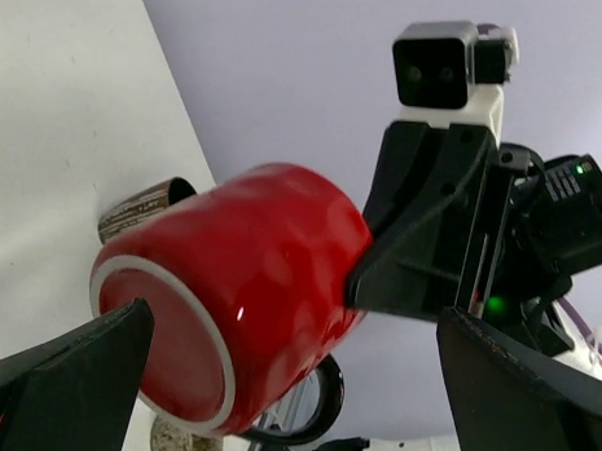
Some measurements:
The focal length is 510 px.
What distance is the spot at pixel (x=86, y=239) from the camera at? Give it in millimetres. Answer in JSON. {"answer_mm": 459}
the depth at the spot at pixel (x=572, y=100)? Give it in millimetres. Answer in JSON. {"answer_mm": 684}
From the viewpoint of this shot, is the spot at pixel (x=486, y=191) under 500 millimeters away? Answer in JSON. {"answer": true}
